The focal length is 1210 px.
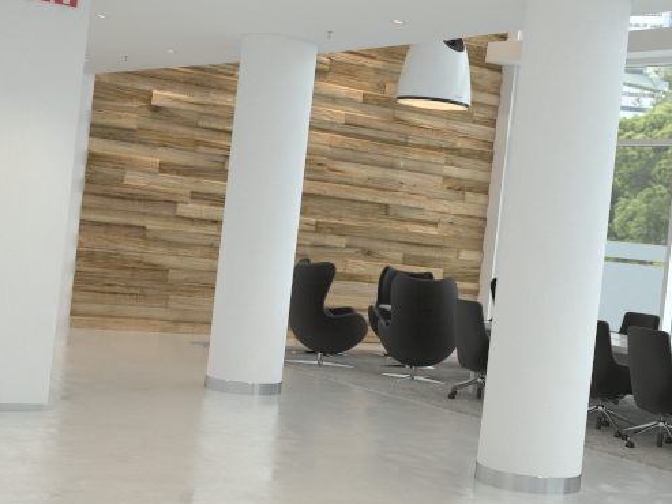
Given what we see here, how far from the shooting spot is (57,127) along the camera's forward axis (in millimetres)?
8499

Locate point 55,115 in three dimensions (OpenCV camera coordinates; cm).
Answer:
(-191, -94, 849)

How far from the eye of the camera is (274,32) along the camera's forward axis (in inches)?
407

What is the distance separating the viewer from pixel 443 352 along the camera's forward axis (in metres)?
12.7

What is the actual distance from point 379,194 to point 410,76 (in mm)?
3544

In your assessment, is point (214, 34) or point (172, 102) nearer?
point (214, 34)

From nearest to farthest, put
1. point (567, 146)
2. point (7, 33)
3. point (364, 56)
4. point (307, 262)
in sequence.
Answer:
1. point (567, 146)
2. point (7, 33)
3. point (307, 262)
4. point (364, 56)

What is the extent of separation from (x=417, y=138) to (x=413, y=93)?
12.1ft

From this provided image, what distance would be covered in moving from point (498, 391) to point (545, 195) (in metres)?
1.24

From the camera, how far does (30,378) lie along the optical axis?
8511mm

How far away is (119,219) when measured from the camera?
15242mm

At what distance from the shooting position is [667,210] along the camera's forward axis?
616 inches

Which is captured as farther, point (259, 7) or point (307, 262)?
point (307, 262)

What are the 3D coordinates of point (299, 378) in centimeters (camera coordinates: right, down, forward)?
(-36, 125, 1209)

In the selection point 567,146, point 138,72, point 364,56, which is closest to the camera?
point 567,146

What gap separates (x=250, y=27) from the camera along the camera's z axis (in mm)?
10288

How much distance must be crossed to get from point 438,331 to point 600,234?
208 inches

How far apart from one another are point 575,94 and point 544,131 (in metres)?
0.29

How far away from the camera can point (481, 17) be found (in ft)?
28.2

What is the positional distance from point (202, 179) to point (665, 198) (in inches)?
239

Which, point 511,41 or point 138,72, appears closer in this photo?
point 138,72

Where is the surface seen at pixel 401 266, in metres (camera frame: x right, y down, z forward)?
(0.94, 0.21, 17.35)

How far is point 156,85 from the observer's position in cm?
1538
